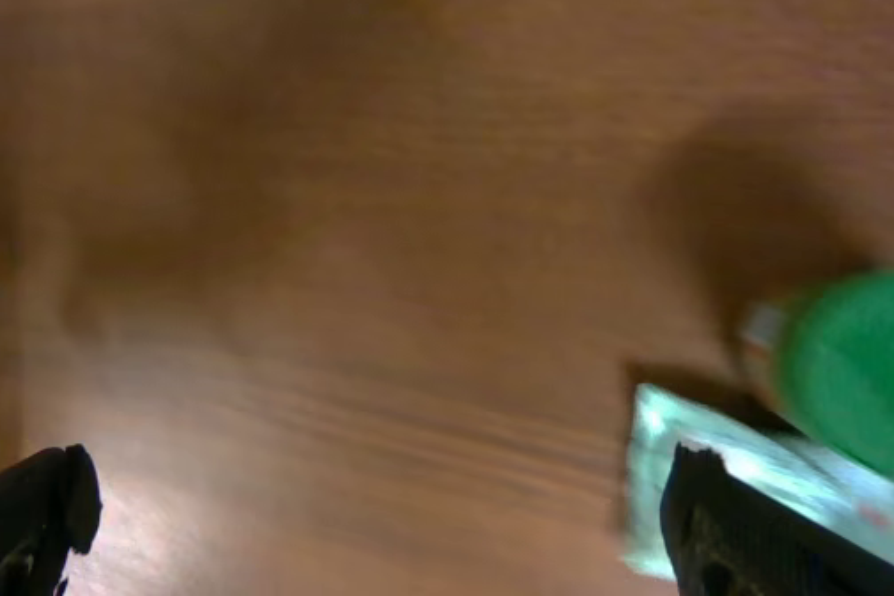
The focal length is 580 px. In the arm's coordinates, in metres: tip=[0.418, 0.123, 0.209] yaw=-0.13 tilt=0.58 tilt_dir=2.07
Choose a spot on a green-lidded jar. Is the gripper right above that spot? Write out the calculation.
Green-lidded jar: at (839, 341)
Going straight down, the gripper lands at: (515, 357)
Error right in the picture ≈ 0.109 m
Error up in the picture ≈ 0.018 m
Picture right, in the arm's axes = (cos(yaw), sin(yaw)) = (cos(-0.13), sin(-0.13)) = (0.992, -0.130)
Picture up, in the arm's axes = (-sin(yaw), cos(yaw)) = (0.130, 0.992)
Move = error right * picture right + error up * picture up = 0.109 * (0.992, -0.130) + 0.018 * (0.130, 0.992) = (0.110, 0.004) m
New position = tip + move = (0.418, 0.123) + (0.110, 0.004) = (0.528, 0.127) m
Distance to move = sqrt(0.110^2 + 0.004^2) = 0.110 m
Lined up (within 0.02 m)? 0.110 >= 0.02, so no
